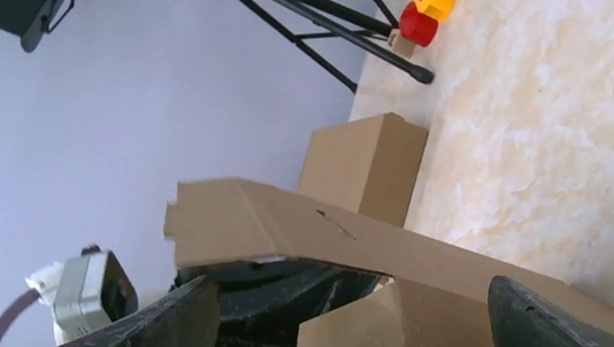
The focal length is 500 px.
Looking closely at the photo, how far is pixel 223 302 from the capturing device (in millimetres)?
277

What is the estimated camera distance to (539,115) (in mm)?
406

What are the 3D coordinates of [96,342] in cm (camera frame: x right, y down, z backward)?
(-3.9, 3.2, -9.4)

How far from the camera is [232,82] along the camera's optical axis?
2.745 feet

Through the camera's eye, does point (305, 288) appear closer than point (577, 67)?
Yes

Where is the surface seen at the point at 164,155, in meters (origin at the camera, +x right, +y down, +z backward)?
(-0.213, -0.025, -0.795)

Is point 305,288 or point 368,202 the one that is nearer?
point 305,288

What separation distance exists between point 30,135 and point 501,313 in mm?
756

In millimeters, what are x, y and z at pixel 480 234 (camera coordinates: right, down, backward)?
(156, 55, -431)

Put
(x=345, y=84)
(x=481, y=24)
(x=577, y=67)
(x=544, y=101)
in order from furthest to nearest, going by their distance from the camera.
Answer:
(x=345, y=84) → (x=481, y=24) → (x=544, y=101) → (x=577, y=67)

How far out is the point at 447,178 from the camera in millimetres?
512

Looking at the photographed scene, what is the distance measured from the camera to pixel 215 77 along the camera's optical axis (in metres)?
0.828

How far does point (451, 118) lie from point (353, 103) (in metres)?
0.331

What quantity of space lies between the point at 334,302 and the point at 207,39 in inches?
25.01

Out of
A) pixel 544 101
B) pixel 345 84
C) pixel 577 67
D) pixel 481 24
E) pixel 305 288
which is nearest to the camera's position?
pixel 305 288

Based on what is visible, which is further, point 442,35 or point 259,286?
point 442,35

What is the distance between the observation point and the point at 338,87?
0.895 meters

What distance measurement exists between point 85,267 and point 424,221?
1.178ft

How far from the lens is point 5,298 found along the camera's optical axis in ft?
2.346

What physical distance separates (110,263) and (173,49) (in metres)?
0.599

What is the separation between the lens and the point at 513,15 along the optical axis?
489 millimetres

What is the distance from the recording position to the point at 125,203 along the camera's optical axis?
77.3 cm

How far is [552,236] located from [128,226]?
61.4 centimetres
